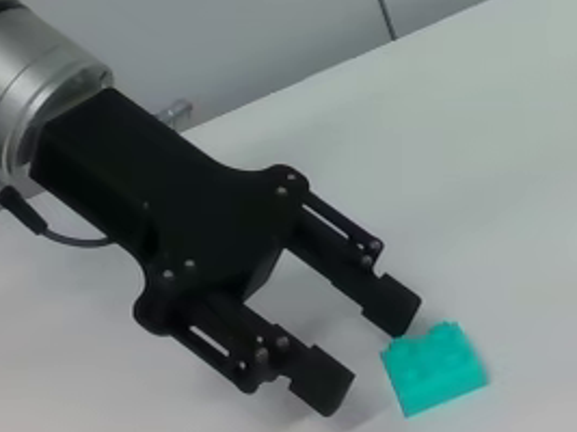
A gripper closing on the teal block needs an opening of about 0.033 m.
Looking through the camera, the teal block is about 0.472 m away.
